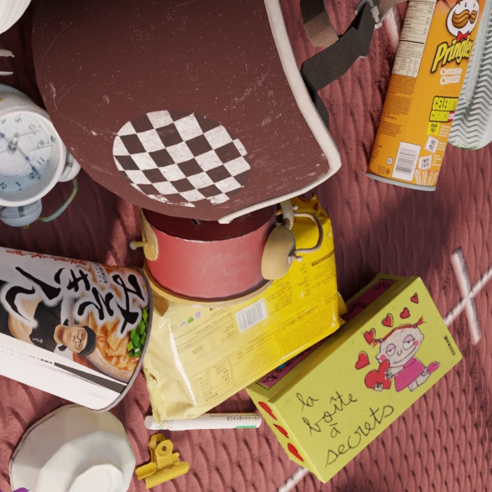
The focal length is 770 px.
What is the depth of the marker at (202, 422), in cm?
80.7
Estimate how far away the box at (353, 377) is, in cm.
85.1
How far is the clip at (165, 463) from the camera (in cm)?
78.8
